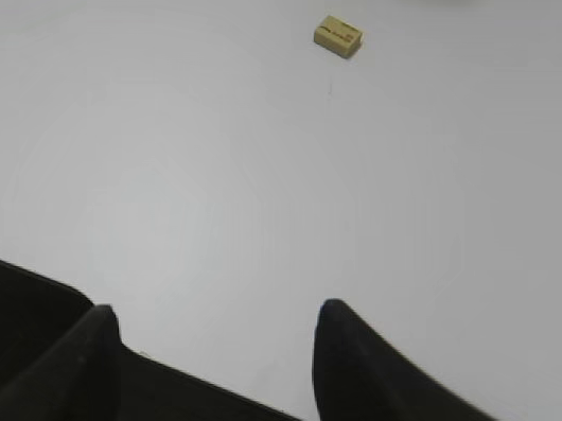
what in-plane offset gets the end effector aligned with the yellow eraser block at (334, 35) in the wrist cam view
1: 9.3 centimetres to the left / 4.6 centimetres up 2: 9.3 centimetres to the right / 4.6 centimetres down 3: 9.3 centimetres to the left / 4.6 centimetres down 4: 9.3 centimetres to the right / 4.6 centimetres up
4: 9.3 centimetres to the right / 4.6 centimetres up

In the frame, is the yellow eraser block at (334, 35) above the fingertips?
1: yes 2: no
1: yes

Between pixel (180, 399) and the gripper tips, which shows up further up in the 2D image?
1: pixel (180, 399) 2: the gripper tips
2: the gripper tips

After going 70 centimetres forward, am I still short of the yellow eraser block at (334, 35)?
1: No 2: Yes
1: No

